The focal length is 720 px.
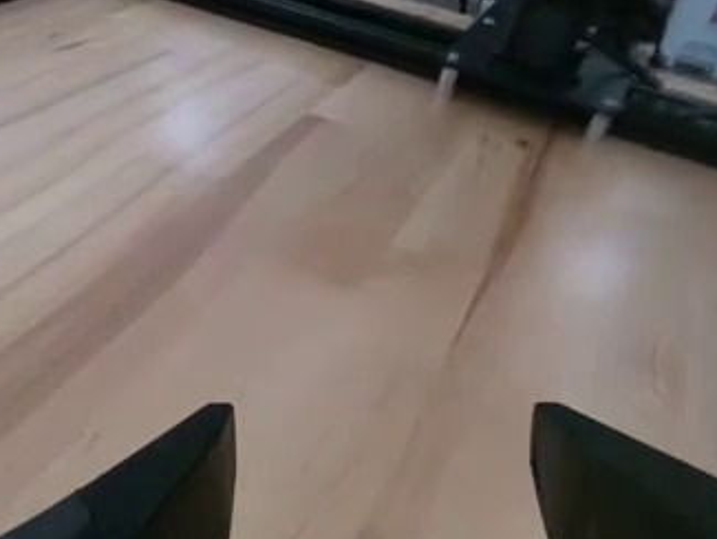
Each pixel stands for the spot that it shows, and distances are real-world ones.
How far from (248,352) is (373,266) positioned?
0.083m

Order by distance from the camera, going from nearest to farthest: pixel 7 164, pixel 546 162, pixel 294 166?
1. pixel 7 164
2. pixel 294 166
3. pixel 546 162

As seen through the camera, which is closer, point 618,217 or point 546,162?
point 618,217

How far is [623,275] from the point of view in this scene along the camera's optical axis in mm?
354

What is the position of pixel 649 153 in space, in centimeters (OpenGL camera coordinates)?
(19.1, 7.6, -48.5)

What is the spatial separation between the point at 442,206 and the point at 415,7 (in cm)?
31.5

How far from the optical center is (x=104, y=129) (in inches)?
14.83

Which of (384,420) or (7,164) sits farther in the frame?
(7,164)

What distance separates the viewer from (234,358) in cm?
25.7

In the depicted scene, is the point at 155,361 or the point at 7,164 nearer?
the point at 155,361

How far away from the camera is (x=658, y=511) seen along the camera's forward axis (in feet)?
0.239

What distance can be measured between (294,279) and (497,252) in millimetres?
106

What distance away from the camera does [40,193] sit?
1.044 ft

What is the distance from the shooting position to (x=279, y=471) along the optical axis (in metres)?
0.220

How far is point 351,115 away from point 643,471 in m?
0.386

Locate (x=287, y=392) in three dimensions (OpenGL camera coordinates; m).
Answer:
(-0.025, -0.043, -0.249)

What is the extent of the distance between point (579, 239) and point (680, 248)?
0.059 m

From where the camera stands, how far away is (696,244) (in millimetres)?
396

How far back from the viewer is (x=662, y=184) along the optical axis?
450 millimetres

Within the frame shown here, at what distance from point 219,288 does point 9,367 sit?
8.6cm

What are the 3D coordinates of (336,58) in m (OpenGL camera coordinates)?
(-0.017, 0.151, -0.523)

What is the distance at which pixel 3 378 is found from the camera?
0.228m

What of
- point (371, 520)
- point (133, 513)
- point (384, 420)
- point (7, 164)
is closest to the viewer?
point (133, 513)
